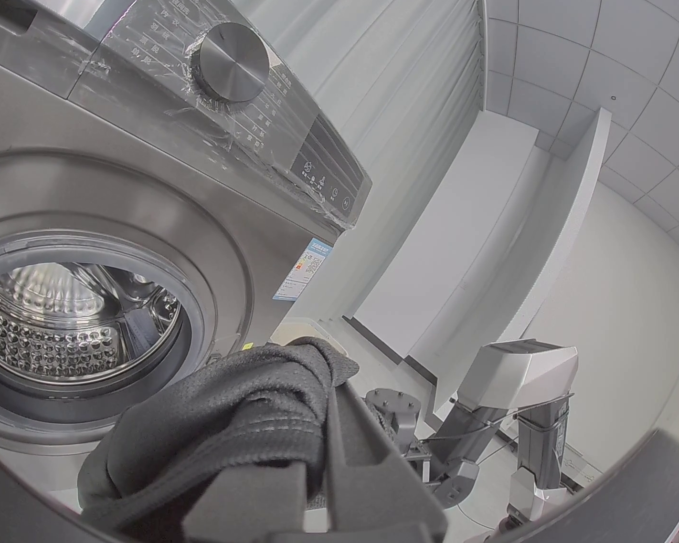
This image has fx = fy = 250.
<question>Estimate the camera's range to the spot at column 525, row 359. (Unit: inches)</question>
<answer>Around 9.2 in.</answer>
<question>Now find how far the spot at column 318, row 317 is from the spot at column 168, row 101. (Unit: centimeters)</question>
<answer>201.2 cm</answer>
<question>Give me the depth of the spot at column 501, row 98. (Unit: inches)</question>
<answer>I'd estimate 81.1 in.</answer>
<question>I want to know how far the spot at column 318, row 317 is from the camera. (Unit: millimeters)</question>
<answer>Roughly 2068 mm.</answer>
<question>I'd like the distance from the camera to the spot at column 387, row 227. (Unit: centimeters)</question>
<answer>The spot at column 387, row 227 sits about 196.6 cm away.</answer>
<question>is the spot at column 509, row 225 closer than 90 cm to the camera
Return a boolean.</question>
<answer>false</answer>
